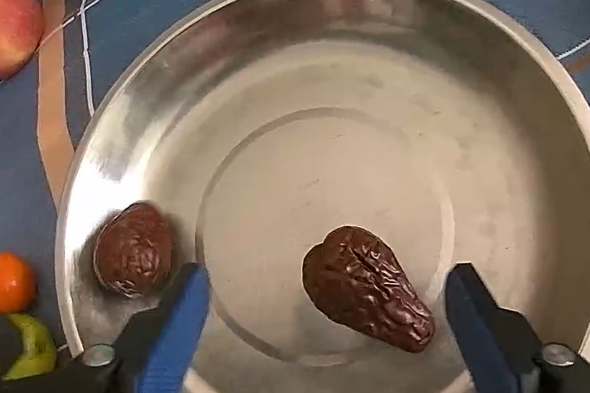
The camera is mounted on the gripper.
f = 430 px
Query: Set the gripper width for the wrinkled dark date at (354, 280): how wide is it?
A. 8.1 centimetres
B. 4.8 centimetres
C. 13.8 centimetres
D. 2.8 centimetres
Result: D.
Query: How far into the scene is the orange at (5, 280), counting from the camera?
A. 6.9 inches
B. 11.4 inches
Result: A.
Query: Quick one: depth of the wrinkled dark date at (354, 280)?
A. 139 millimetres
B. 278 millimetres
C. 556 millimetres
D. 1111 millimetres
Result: A.
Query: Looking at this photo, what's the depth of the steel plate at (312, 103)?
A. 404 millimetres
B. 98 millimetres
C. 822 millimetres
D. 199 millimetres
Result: D.
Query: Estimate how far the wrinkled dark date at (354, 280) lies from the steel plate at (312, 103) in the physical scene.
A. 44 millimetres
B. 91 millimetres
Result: B.
